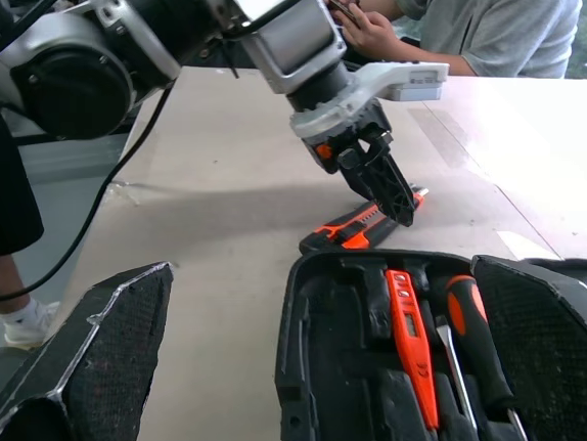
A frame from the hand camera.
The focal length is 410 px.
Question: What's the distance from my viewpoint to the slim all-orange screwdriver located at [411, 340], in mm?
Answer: approx. 220 mm

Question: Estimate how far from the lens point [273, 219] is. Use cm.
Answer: approx. 33.2 cm

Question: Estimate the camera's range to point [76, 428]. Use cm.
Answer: approx. 5.7 cm

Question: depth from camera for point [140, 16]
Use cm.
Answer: approx. 23.4 cm

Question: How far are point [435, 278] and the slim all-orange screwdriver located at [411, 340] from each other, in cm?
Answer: approx. 5.8 cm

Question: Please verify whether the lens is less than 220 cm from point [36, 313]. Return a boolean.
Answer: true

